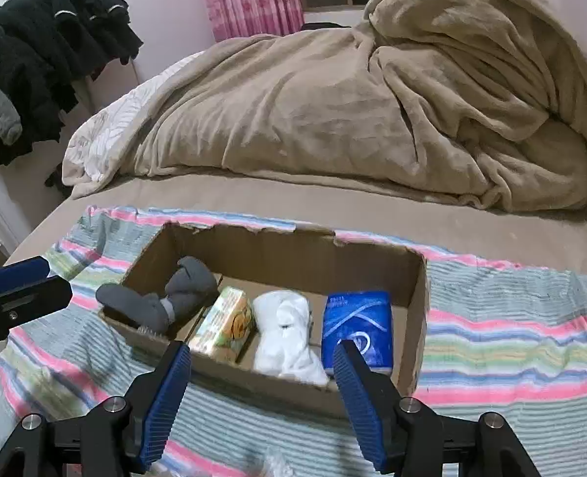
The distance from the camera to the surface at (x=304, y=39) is 60 cm.
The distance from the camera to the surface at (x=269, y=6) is 213 cm.
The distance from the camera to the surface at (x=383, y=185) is 46 cm.
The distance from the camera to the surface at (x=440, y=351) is 22 cm.
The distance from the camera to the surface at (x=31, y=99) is 80 cm.
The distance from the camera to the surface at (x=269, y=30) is 230 cm.
